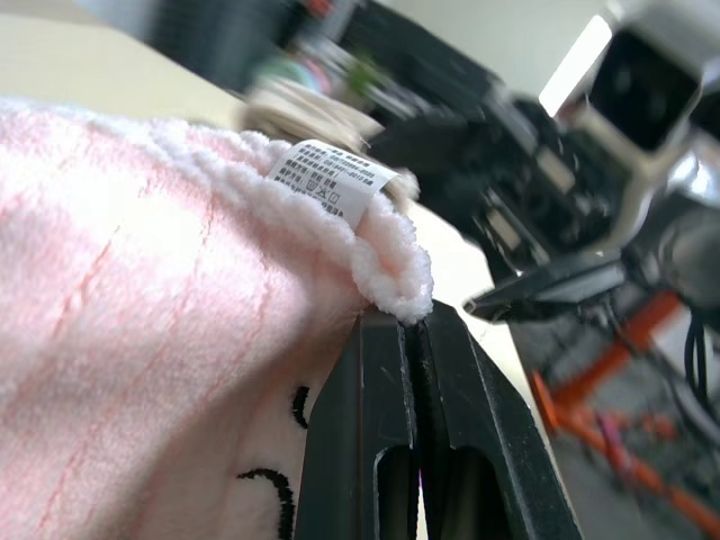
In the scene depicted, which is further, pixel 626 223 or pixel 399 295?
pixel 626 223

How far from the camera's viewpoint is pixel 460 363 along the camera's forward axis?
69 millimetres

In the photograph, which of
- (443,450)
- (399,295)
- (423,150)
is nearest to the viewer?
(443,450)

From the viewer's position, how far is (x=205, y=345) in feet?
0.257

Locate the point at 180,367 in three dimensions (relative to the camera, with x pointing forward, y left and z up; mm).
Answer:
(76, 31, -16)

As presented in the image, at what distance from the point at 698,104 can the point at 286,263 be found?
0.150m

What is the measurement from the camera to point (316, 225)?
88 millimetres

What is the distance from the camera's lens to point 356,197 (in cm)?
9.6

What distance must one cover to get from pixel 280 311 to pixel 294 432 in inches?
0.91

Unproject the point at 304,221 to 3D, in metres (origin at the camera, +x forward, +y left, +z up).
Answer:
(0.087, 0.011, 0.010)

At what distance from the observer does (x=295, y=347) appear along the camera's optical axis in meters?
0.086

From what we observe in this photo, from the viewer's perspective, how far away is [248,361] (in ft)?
0.271

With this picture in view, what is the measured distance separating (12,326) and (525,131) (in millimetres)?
184

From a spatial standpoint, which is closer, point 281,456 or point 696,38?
point 281,456

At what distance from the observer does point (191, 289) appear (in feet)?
0.248

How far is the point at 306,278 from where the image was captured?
0.088m

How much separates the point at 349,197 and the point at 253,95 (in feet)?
1.161

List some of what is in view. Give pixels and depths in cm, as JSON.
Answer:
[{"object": "white care label", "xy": [332, 181], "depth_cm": 9.9}]
